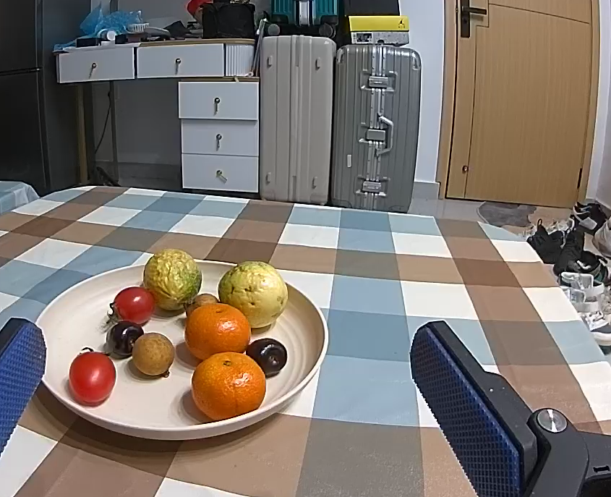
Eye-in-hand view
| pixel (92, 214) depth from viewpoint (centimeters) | 54.7 |
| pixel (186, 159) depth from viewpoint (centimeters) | 187.2 |
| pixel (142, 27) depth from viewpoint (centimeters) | 185.7 |
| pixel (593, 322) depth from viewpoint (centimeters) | 106.6 |
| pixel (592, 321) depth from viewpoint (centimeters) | 107.0 |
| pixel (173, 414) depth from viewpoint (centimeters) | 23.8 |
